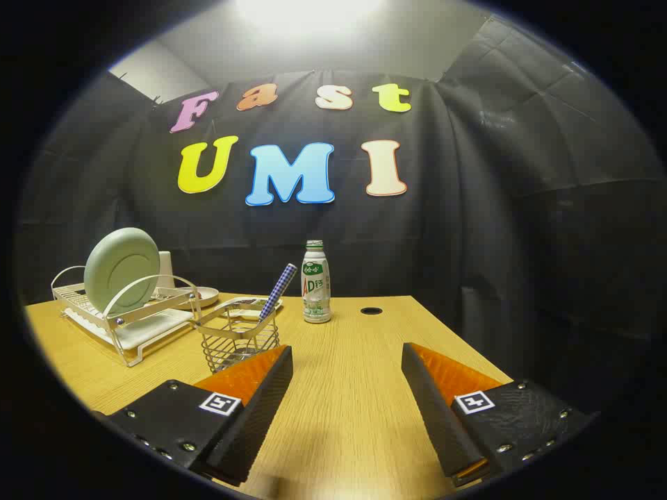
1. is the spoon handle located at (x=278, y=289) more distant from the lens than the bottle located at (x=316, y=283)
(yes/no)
no
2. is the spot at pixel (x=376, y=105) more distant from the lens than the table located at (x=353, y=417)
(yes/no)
yes
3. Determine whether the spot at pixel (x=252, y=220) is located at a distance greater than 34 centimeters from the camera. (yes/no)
yes
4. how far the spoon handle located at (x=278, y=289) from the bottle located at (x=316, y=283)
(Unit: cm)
That's roughly 19 centimeters.
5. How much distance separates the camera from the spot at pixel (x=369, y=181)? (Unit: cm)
Roughly 85 centimeters.
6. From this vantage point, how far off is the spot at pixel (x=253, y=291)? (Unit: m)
0.84 meters from the camera.
